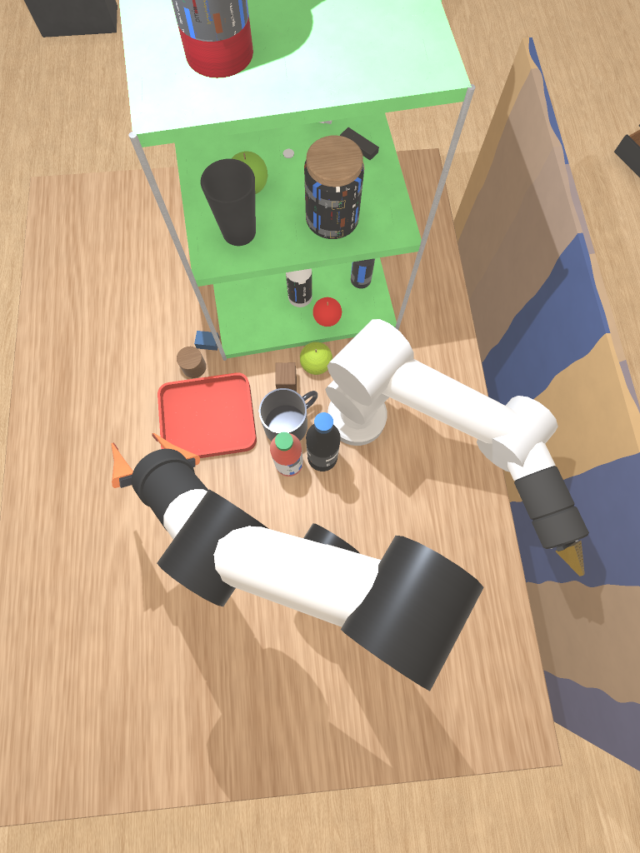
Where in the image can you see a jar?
(333,186)

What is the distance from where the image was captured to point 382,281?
3.682 ft

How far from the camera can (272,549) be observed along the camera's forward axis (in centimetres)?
52.4

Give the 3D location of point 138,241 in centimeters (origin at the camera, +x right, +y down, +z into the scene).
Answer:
(-41.1, -41.9, 116.9)

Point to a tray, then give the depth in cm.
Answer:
[208, 415], 104.5 cm

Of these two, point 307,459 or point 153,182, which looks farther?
point 307,459

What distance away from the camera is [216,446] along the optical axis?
3.367 feet

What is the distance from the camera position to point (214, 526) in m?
0.560

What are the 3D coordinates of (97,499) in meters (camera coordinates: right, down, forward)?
(-0.431, 0.141, 0.997)

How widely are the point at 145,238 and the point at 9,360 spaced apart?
98.6 centimetres

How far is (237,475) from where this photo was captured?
3.321 feet

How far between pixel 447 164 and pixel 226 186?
327 millimetres

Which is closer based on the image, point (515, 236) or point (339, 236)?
point (339, 236)

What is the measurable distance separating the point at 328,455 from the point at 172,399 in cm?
37.1

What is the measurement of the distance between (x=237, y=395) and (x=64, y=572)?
0.464 m

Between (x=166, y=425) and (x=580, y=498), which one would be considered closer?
(x=580, y=498)

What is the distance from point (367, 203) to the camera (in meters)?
0.851

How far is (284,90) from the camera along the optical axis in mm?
564

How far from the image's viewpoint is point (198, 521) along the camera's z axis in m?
0.568
